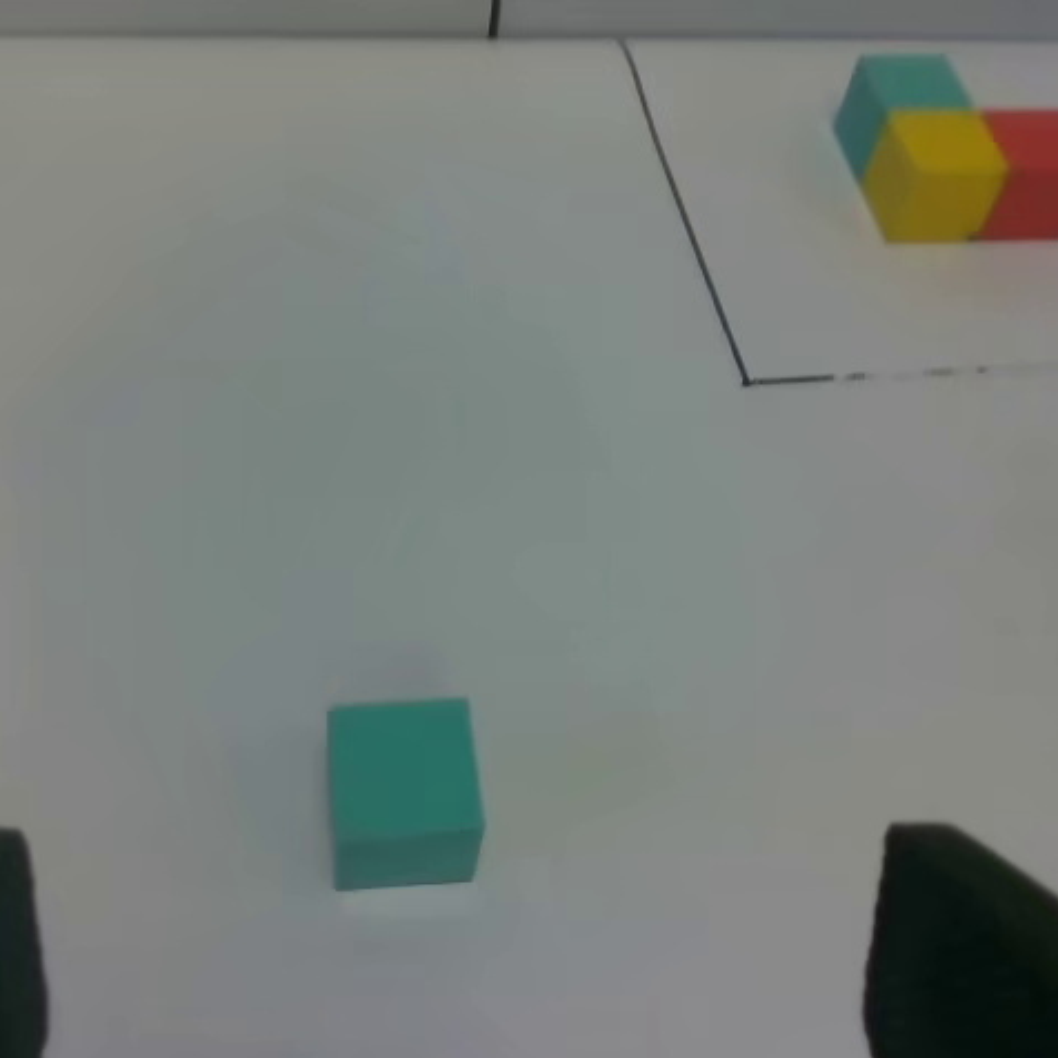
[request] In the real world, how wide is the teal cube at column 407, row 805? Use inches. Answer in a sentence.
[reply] A grasp on the teal cube at column 407, row 805 requires a jaw opening of about 1.5 in.
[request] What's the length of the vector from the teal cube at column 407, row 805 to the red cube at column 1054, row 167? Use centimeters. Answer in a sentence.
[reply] The vector from the teal cube at column 407, row 805 to the red cube at column 1054, row 167 has a length of 36.7 cm.
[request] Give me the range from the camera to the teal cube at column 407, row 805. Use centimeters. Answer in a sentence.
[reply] The teal cube at column 407, row 805 appears at a camera distance of 35.0 cm.
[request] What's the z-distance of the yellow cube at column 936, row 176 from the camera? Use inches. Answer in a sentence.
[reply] The camera is separated from the yellow cube at column 936, row 176 by 20.6 in.
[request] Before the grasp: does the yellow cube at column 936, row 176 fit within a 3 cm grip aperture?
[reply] No
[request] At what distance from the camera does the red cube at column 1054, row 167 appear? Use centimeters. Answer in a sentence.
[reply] Measured from the camera, the red cube at column 1054, row 167 is 52.4 cm away.
